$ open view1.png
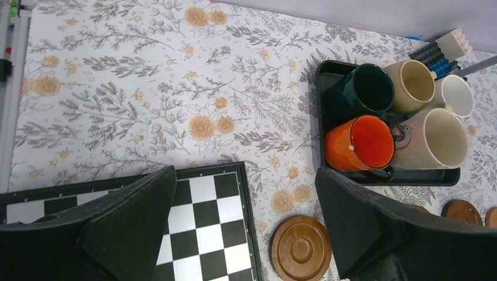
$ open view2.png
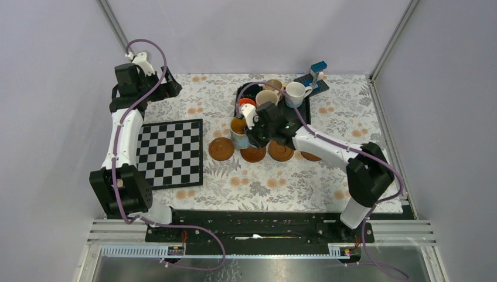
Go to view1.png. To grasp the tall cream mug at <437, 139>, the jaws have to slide right.
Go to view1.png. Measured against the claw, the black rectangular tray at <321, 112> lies right.
